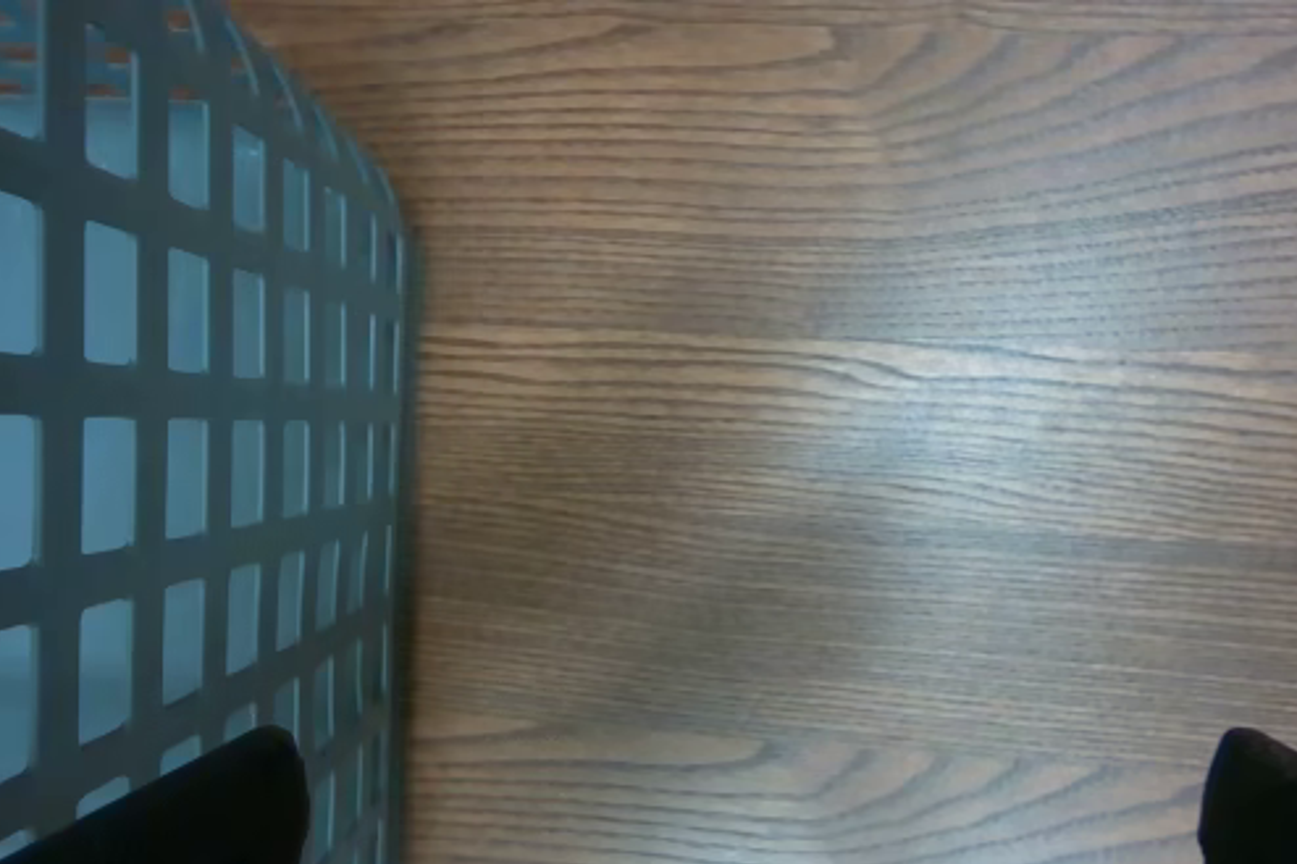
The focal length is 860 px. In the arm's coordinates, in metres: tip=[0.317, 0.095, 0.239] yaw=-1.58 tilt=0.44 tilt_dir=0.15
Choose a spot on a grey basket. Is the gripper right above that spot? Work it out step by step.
Grey basket: pixel (153, 332)
Going straight down, the gripper lands at: (783, 548)
Gap right in the image ≈ -0.140 m
Gap up in the image ≈ 0.064 m
Image right, in the arm's axes = (cos(yaw), sin(yaw)) = (cos(-1.58), sin(-1.58)) = (-0.009, -1.000)
Image up, in the arm's axes = (-sin(yaw), cos(yaw)) = (1.000, -0.009)
Move = gap right · image right + gap up · image up = -0.140 · (-0.009, -1.000) + 0.064 · (1.000, -0.009) = (0.065, 0.139) m
New position = tip + move = (0.317, 0.095) + (0.065, 0.139) = (0.382, 0.234) m
Length of the move = √(0.065² + 0.139²) = 0.153 m
Lined up (within 0.02 m)? 0.153 ≥ 0.02, so no
